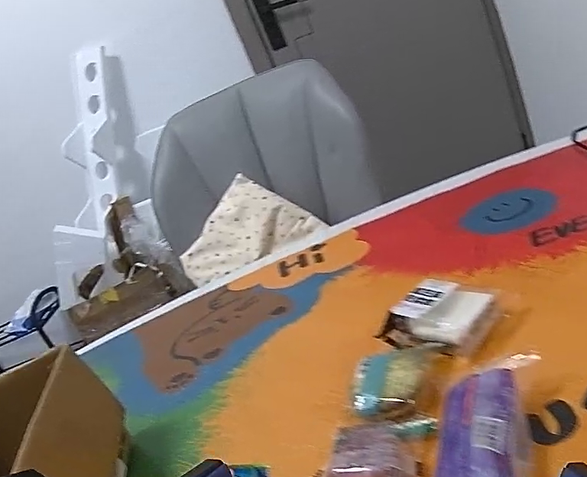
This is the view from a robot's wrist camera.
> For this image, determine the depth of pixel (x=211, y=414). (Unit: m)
Around 0.427 metres.
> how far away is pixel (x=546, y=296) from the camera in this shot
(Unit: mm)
Somewhere near 378 millimetres.
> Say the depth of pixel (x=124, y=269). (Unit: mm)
The camera is 1936 millimetres from pixel (x=124, y=269).
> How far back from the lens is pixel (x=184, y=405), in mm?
Its depth is about 457 millimetres.
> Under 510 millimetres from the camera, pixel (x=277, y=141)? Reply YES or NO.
NO
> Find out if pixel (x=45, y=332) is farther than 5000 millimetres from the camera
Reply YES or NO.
NO
